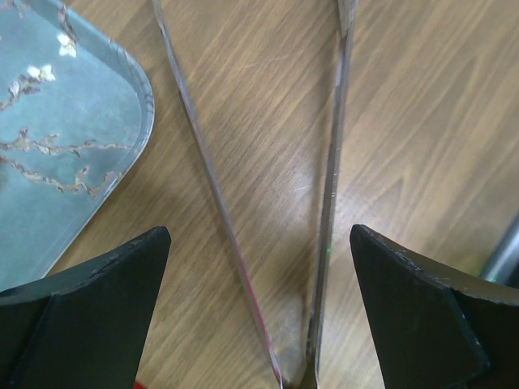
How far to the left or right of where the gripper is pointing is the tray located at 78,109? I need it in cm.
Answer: I need to move sideways to line up with the tray, and the move is 10.9 cm left.
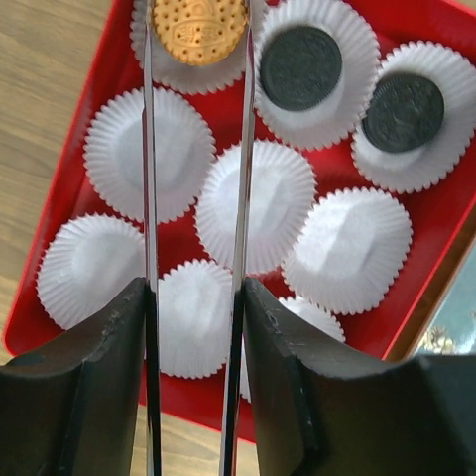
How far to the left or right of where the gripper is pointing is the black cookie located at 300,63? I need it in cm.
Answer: I need to move sideways to line up with the black cookie located at 300,63, and the move is 6.0 cm right.
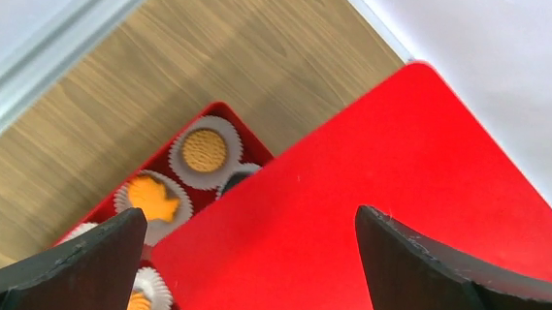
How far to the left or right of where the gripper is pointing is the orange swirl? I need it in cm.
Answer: I need to move sideways to line up with the orange swirl, and the move is 11.4 cm left.
